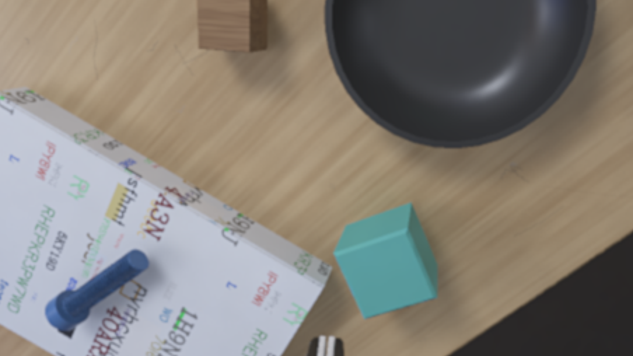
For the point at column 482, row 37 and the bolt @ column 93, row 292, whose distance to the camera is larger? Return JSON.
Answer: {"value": "bolt @ column 93, row 292"}
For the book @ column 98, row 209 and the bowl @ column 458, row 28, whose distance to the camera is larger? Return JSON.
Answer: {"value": "book"}
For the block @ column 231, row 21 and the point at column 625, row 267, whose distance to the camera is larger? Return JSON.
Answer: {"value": "point at column 625, row 267"}
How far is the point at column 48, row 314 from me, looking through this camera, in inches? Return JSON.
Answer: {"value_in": 10.3}
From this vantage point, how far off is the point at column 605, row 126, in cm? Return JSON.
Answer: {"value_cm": 21.1}
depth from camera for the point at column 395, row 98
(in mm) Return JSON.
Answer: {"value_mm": 217}
